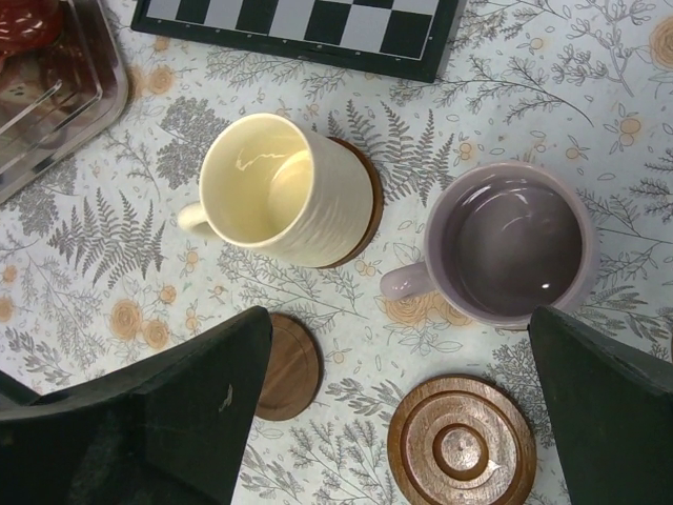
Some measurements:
Compared with the coaster located at column 462, row 452, is the white mug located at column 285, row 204 further right or left in the photo? Answer: Left.
Can you confirm whether the white mug is narrower than 5 centimetres? Answer: No.
Using the white mug as the anchor, which vertical direction in the image is the coaster located at column 462, row 452? Answer up or down. Answer: Down.
